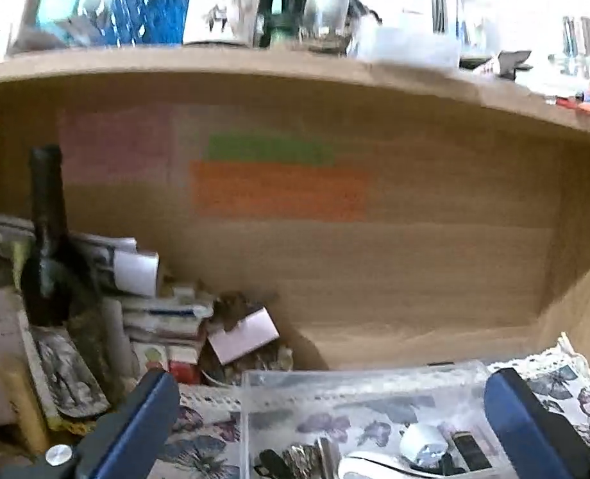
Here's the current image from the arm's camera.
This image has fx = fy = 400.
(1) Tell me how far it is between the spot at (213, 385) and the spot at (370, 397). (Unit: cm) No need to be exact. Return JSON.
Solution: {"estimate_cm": 18}
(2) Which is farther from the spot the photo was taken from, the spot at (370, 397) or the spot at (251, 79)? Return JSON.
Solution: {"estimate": "spot at (370, 397)"}
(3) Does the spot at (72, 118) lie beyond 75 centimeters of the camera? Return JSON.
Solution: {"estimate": false}
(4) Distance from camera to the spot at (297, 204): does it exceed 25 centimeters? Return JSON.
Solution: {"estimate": true}
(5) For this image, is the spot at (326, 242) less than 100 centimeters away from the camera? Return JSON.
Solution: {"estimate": true}
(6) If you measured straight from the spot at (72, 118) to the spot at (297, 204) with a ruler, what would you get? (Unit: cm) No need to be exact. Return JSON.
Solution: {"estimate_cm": 29}
